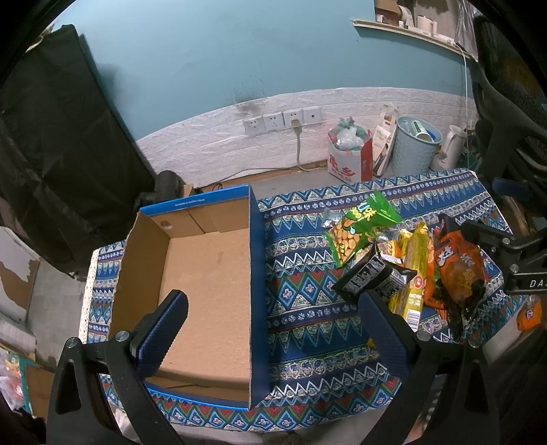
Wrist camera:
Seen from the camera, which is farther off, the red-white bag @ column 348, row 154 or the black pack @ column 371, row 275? The red-white bag
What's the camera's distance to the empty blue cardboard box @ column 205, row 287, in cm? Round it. About 36 cm
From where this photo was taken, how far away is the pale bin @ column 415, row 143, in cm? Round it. About 71 cm
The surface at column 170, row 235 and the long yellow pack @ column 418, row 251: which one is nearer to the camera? The long yellow pack @ column 418, row 251
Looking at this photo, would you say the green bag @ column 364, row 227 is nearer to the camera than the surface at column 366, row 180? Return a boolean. True
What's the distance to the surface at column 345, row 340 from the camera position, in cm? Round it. About 27 cm
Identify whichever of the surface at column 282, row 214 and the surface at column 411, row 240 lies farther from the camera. The surface at column 282, row 214
